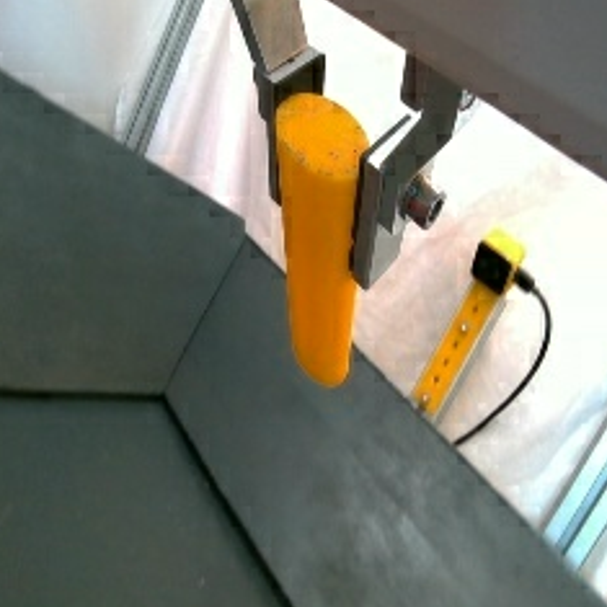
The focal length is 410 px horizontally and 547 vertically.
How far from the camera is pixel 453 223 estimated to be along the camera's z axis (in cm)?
52.9

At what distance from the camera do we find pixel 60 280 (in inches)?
14.46

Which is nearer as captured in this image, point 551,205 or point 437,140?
point 437,140

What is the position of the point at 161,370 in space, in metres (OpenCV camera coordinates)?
(-0.159, 0.056, 0.452)

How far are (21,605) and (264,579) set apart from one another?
7.35 inches

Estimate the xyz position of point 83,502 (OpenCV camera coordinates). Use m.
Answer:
(-0.165, 0.112, 0.301)

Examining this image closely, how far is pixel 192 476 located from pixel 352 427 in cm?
16.7

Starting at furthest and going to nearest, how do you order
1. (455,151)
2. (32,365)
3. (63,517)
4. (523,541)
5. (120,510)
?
(455,151)
(523,541)
(32,365)
(120,510)
(63,517)

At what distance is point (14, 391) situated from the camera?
1.083 feet

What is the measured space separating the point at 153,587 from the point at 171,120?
761 mm

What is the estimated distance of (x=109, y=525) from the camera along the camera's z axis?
0.985 ft

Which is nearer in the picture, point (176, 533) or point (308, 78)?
point (308, 78)

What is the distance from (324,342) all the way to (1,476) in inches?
10.11

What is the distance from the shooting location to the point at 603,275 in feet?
1.477

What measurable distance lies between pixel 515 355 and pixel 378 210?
45.3 cm

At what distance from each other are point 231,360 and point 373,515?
0.671ft

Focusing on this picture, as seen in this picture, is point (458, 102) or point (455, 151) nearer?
point (458, 102)

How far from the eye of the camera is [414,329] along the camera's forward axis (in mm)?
549

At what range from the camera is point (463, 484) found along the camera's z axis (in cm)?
39.7

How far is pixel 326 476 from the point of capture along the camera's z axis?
0.400 m

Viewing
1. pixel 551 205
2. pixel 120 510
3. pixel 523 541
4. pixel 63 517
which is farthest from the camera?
pixel 551 205

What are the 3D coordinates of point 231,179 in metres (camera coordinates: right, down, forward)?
(-0.135, -0.174, 0.757)

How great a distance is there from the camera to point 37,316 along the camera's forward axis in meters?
0.348
